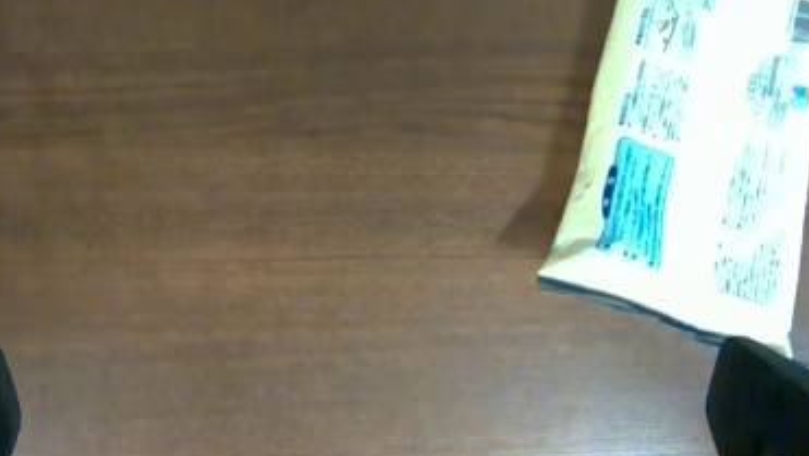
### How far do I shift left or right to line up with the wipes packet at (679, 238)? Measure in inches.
Right by 6.4in.

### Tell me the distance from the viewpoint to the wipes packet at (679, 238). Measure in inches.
Around 14.5in.

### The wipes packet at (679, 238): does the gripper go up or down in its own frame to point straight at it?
Down.

